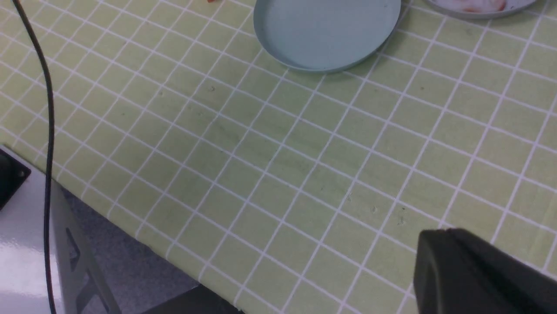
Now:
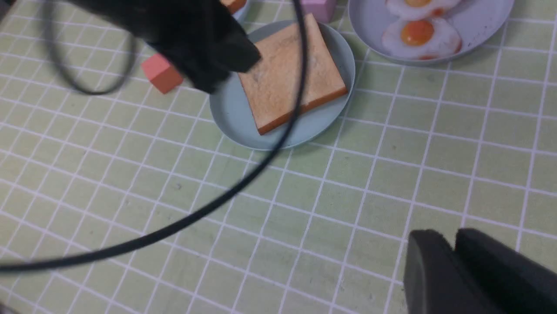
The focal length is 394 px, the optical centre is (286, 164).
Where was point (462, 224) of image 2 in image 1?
[469, 164]
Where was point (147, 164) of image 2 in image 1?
[184, 63]
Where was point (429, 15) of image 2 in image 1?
out of view
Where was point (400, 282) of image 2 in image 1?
[403, 203]
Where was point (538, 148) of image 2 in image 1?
[553, 111]
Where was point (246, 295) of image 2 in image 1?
[261, 192]
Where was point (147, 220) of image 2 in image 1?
[178, 113]
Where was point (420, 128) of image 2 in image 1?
[449, 75]
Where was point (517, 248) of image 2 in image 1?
[513, 191]
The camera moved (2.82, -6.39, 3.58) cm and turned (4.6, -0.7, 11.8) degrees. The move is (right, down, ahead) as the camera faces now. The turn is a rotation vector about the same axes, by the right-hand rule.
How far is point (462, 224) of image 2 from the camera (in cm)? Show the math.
Match in image 1: (469, 164)
Lens distortion: small
Without the rotation = (469, 164) rotated by (-4.6, 0.7, -11.8) degrees = (474, 157)
Disparity in y = 157 - 224 = -67 px
Pixels from centre = 157 - 164 = -7 px
Depth = (focal length * move down - pixels from centre * move ahead) / disparity = (394 * (-6.39) - (-7) * 3.58) / (-67) = (-2517.66 - (-25.06)) / (-67) = -2492.6 / (-67) = 37.2 cm
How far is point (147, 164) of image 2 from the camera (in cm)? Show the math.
Match in image 1: (184, 63)
Lens distortion: small
Without the rotation = (184, 63) rotated by (-4.6, 0.7, -11.8) degrees = (176, 118)
Disparity in y = 118 - 164 = -46 px
Pixels from centre = 118 - 164 = -46 px
Depth = (focal length * move down - pixels from centre * move ahead) / disparity = (394 * (-6.39) - (-46) * 3.58) / (-46) = (-2517.66 - (-164.68)) / (-46) = -2352.98 / (-46) = 51.2 cm
